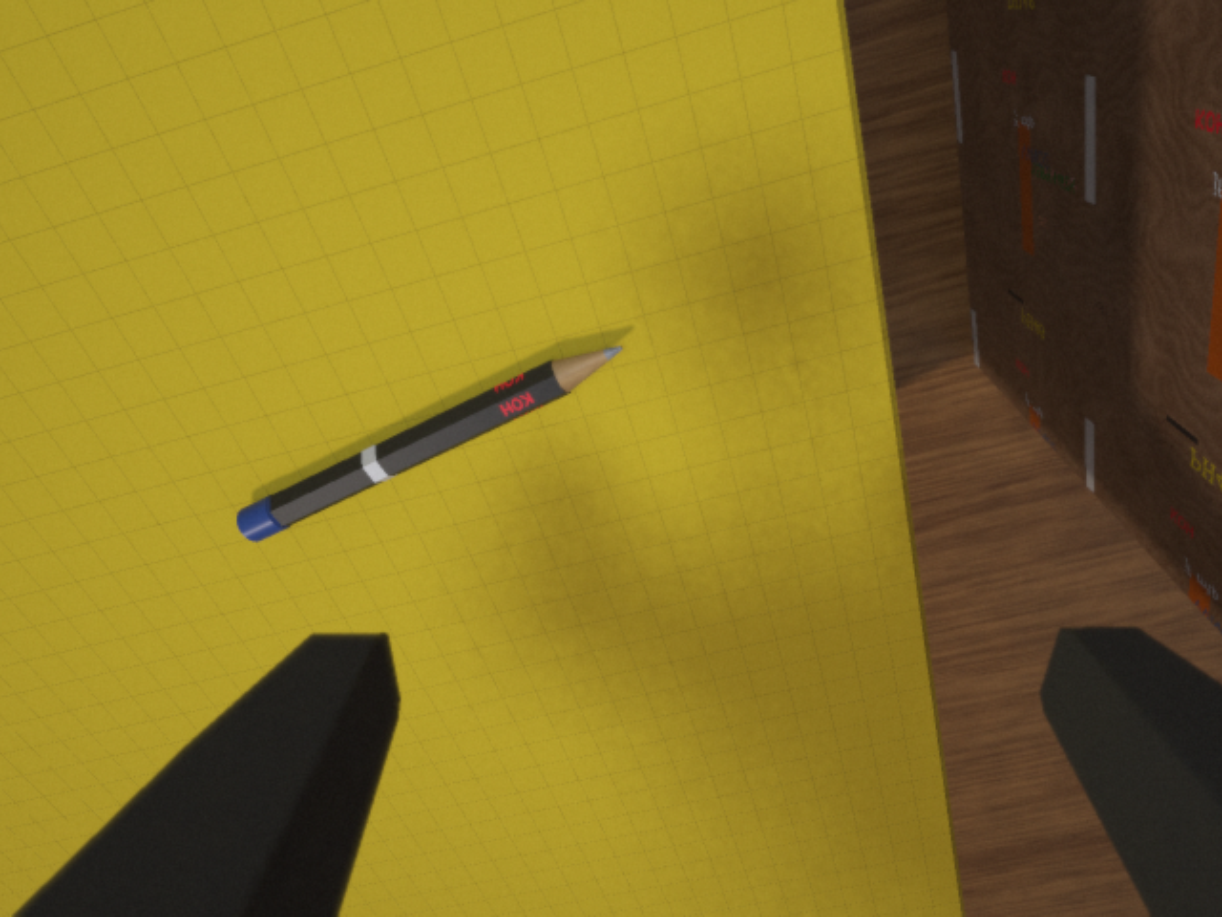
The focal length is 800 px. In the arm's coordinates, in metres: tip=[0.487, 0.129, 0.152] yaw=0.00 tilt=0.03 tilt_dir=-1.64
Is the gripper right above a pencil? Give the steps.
Pencil: pixel (419, 444)
Spot straight below the gripper: (677, 298)
Error right in the image ≈ -0.067 m
Error up in the image ≈ -0.037 m
Image right, in the arm's axes = (cos(yaw), sin(yaw)) = (cos(0.00), sin(0.00)) = (1.000, 0.000)
Image up, in the arm's axes = (-sin(yaw), cos(yaw)) = (0.000, 1.000)
Move = error right · image right + error up · image up = -0.067 · (1.000, 0.000) + (-0.037) · (0.000, 1.000) = (-0.067, -0.037) m
New position = tip + move = (0.487, 0.129) + (-0.067, -0.037) = (0.420, 0.092) m
Distance to move = √((-0.067)² + (-0.037)²) = 0.077 m
Lined up (within 0.02 m)? 0.077 ≥ 0.02, so no
